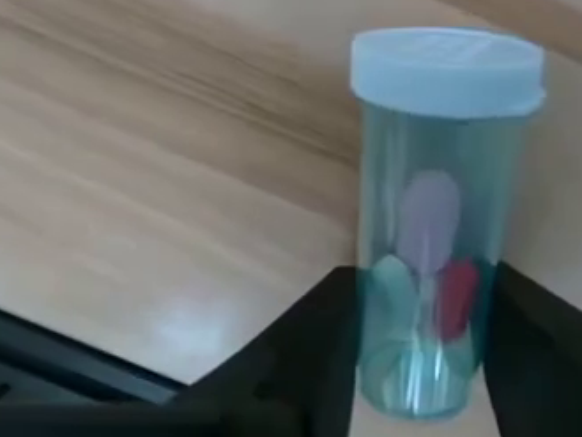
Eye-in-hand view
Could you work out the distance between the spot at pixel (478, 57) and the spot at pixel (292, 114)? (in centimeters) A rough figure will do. 3 centimetres
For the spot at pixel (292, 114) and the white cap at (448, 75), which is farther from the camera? The spot at pixel (292, 114)
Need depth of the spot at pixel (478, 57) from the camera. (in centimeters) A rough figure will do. 8 centimetres
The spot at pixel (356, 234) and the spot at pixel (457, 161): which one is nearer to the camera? The spot at pixel (457, 161)
